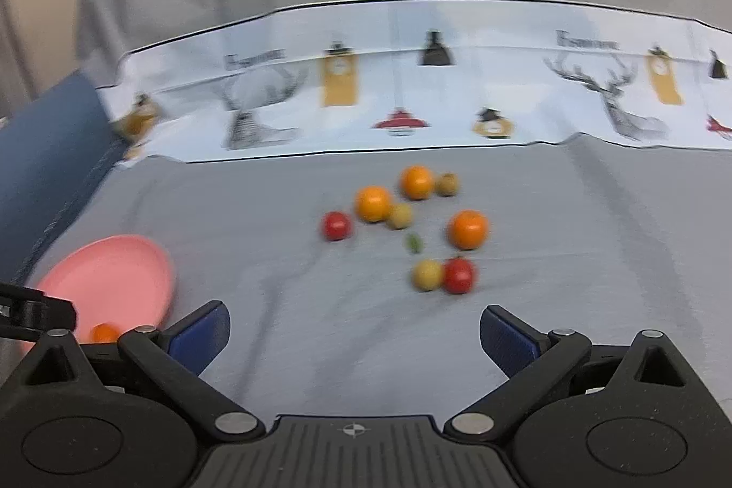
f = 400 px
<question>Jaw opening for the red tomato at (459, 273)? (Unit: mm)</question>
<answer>Maybe 29 mm.</answer>
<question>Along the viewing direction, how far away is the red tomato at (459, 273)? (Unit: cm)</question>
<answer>Somewhere near 34.2 cm.</answer>
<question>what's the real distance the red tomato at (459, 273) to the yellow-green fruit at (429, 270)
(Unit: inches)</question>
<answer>approx 1.1 in</answer>
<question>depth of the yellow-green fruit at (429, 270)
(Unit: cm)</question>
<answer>About 35.4 cm from the camera.</answer>
